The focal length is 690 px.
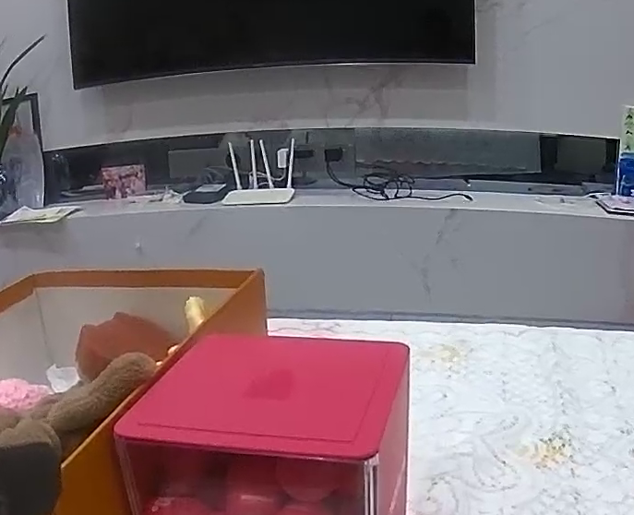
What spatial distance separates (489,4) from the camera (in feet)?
6.027

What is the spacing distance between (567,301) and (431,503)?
4.897 ft

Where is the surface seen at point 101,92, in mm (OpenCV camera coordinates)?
(-681, -550, 2108)

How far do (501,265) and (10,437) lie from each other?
5.298 ft

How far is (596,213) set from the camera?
5.652 ft

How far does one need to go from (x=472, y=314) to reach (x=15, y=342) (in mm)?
1462

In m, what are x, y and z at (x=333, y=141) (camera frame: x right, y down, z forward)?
(0.047, -0.346, 2.039)

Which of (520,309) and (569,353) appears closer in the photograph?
(569,353)

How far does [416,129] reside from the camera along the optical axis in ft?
6.548

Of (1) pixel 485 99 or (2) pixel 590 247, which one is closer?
(2) pixel 590 247

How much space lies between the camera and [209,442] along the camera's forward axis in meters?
0.268

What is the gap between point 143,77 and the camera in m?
1.972

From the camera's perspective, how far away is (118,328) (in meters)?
0.495

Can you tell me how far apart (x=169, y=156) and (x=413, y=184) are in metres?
0.754

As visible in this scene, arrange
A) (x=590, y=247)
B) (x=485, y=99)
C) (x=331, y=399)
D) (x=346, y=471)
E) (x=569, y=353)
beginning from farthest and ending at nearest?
1. (x=485, y=99)
2. (x=590, y=247)
3. (x=569, y=353)
4. (x=331, y=399)
5. (x=346, y=471)

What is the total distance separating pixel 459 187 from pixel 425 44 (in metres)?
0.424

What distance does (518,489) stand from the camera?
40.6cm

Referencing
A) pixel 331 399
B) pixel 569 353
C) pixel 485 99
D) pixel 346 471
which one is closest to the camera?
pixel 346 471

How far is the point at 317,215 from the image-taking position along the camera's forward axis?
183.6 centimetres

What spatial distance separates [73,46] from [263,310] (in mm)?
1789

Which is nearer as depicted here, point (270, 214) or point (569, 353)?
point (569, 353)

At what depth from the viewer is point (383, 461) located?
268 millimetres

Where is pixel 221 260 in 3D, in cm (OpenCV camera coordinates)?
(-26.6, 0.5, 191.9)
